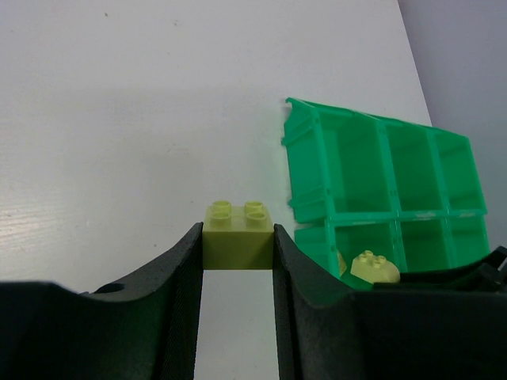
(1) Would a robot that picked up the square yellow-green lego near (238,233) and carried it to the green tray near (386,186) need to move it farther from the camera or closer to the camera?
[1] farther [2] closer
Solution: [1] farther
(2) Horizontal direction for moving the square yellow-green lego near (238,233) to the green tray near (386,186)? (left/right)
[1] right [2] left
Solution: [1] right
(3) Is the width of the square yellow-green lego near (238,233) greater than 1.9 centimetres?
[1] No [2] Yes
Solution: [2] Yes
